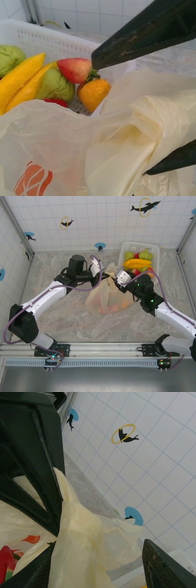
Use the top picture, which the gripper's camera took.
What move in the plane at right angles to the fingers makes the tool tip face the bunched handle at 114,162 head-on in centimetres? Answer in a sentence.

Go 0.1 centimetres right and 1.4 centimetres up.

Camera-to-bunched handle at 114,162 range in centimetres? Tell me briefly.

About 8.7 centimetres from the camera.

